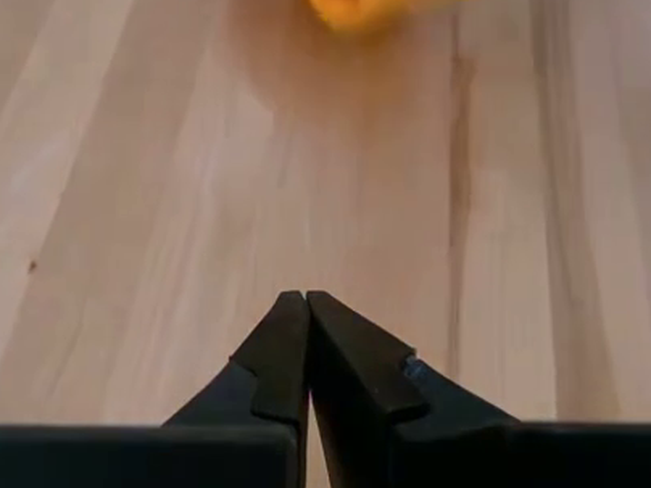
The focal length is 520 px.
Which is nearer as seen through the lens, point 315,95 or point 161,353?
point 161,353

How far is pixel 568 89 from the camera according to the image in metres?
0.320

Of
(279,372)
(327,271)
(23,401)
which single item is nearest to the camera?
(279,372)

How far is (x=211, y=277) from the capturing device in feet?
0.768

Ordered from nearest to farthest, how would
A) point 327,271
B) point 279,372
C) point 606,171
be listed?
point 279,372, point 327,271, point 606,171

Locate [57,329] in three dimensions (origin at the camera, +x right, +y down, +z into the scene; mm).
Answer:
(-115, 37, 212)

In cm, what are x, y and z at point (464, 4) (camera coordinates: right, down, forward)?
(8.6, -15.1, 33.7)

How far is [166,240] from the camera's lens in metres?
0.237

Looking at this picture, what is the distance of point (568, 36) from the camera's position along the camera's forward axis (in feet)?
1.114

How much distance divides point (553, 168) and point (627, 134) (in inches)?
2.15

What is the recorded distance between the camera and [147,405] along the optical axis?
8.15 inches

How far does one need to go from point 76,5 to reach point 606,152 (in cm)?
31.1

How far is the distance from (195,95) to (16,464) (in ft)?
0.864

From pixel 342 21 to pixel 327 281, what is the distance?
138 mm

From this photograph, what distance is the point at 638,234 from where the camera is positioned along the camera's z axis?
0.937 ft

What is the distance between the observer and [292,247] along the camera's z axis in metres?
0.248

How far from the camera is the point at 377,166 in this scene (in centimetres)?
27.5

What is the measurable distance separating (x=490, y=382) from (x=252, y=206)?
13.3 cm

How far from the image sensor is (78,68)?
267mm

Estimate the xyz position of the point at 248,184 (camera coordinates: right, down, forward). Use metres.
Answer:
(-0.039, -0.030, 0.257)

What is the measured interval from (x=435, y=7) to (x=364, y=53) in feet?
0.209

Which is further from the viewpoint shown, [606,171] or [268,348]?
[606,171]

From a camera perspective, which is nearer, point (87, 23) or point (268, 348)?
point (268, 348)
